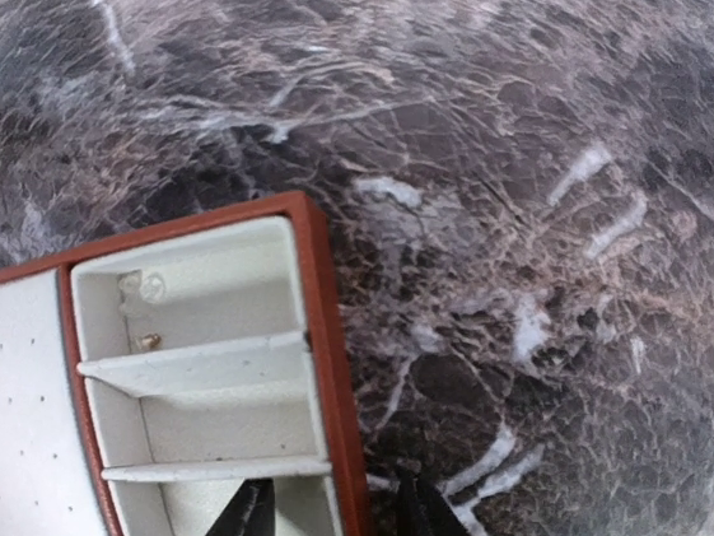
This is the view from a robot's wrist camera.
Q: Give me the depth of point (518, 231). A rough figure will do.
A: about 97 mm
Q: Of point (234, 233) and point (283, 59), is the latter farther from the camera?
A: yes
Q: Could you estimate how far point (447, 399) is from the camera? A rough figure will do.
A: about 97 mm
Q: Give me the depth of point (171, 252). A rough figure will do.
A: about 87 mm
Q: What is the distance between the camera and point (257, 120)? A rough figure will do.
A: about 105 mm
Q: What's the as-the-crow-flies distance from point (283, 59) to point (518, 231)? A rough figure will do.
A: about 74 mm
Q: Point (19, 54) is how far from the camera? A rough figure will do.
A: about 118 mm
Q: What's the 3D distance point (19, 54) to point (447, 399)? A rough figure will do.
A: about 189 mm
